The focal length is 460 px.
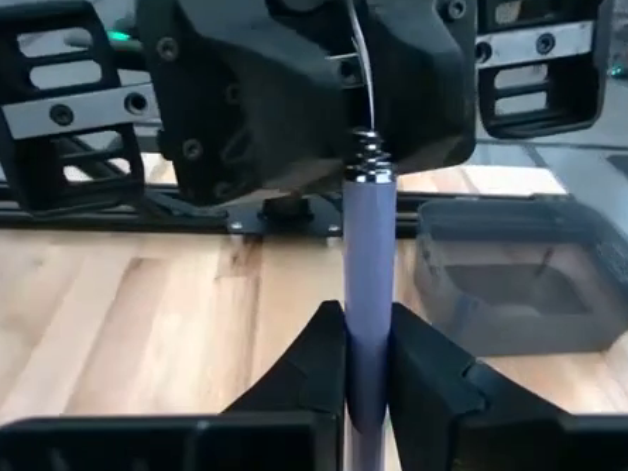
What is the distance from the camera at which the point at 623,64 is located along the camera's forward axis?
12.346 ft

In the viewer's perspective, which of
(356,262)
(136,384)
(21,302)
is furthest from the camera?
(21,302)

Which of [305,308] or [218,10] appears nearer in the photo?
[218,10]

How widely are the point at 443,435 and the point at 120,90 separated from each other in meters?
0.118

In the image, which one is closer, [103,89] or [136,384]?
[103,89]

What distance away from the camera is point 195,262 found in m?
0.488

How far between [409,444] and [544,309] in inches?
17.00

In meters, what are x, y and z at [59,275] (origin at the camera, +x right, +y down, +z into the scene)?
(-0.254, 0.041, 0.463)

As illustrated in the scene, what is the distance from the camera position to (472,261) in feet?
1.665

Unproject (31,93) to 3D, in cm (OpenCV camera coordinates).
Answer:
(-8.1, -4.1, 13.4)

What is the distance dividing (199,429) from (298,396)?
0.096ft

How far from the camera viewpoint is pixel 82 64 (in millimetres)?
134

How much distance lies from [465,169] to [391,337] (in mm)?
637

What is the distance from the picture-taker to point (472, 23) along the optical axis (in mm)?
119

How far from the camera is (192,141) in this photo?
4.75 inches

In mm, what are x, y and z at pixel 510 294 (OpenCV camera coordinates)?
(206, 62, 472)

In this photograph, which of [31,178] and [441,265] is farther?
[441,265]

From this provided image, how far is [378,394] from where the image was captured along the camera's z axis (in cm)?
9.1

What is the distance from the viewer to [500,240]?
505mm

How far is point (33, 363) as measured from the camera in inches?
14.98

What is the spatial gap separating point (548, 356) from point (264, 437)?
1.460ft

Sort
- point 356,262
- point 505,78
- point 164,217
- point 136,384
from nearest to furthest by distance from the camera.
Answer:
point 356,262
point 505,78
point 136,384
point 164,217

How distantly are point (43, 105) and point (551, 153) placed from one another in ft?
9.656
